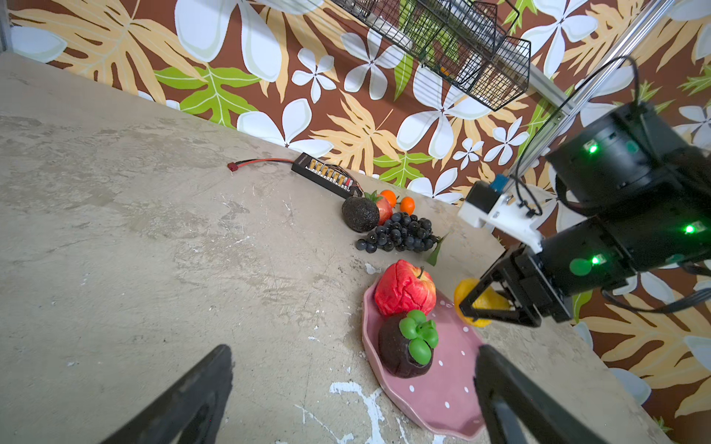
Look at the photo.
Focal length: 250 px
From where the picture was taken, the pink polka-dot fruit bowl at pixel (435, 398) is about 11 in away.
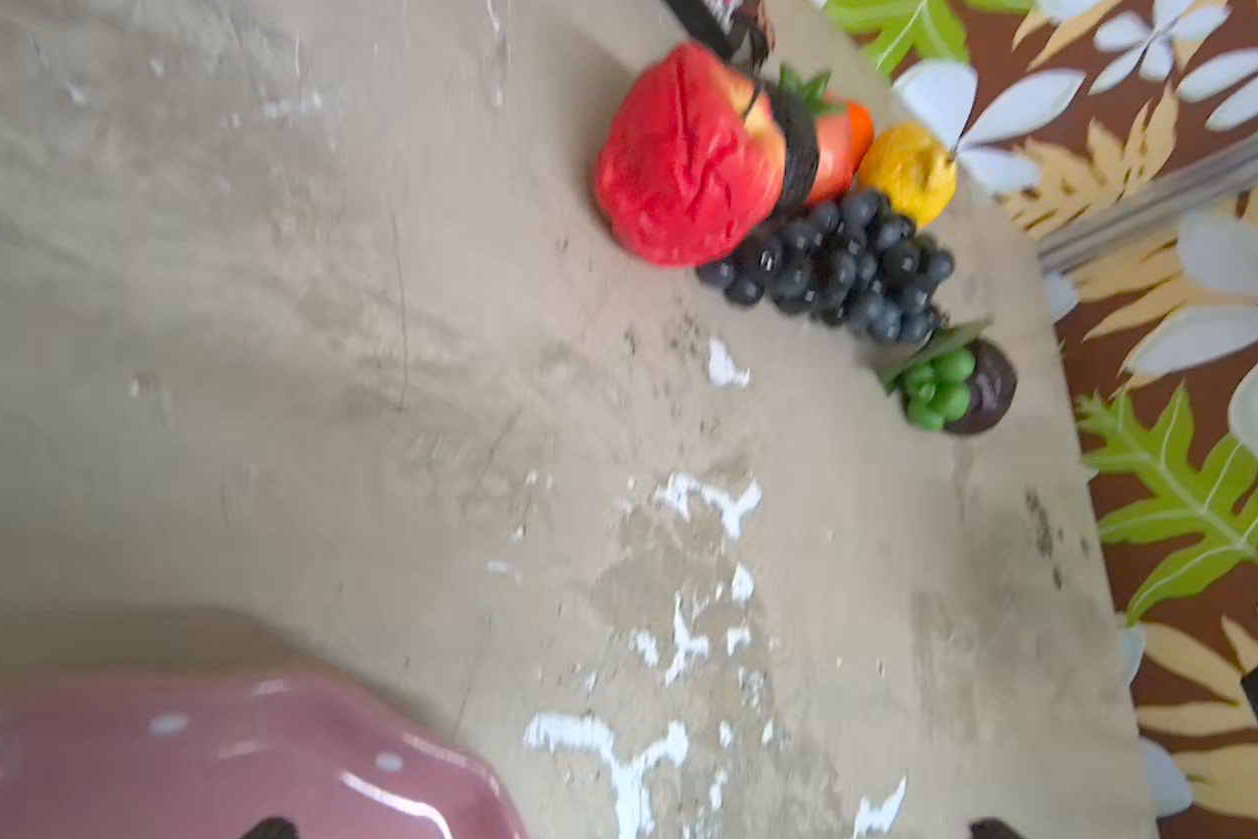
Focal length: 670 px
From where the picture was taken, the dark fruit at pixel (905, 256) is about 14 in away.
